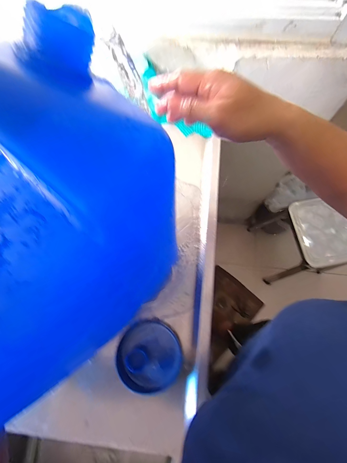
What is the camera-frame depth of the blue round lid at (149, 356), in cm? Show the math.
Opposite edges: (149, 318), (149, 394)
Real size across the view ≈ 14.4 cm
Size in the image = 394 − 318 = 76 px
Focal length ≈ 230 px
Depth = focal length × real size ÷ size in the image = 230 × 14.4 ÷ 76 = 43.6 cm
